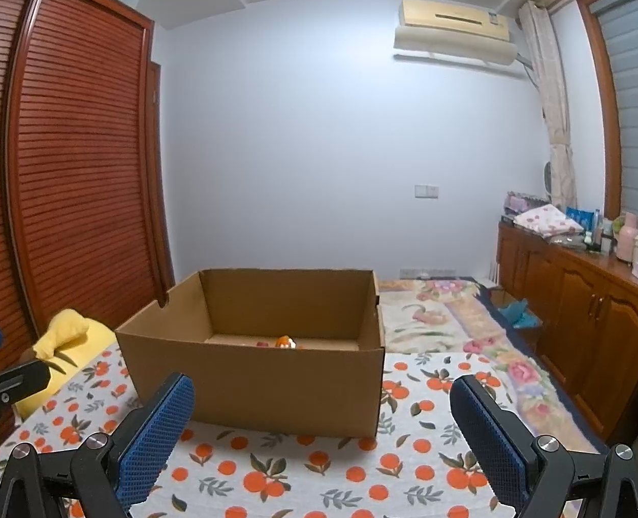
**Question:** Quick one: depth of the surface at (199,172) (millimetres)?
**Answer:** 2155

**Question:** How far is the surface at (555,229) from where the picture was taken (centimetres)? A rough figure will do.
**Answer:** 136

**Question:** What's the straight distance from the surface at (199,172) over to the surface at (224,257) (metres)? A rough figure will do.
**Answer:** 0.68

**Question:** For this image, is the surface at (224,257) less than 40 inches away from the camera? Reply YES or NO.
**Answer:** NO.

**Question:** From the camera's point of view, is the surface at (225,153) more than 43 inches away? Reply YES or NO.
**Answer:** YES.

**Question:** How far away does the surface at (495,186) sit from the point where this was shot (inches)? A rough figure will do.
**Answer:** 77

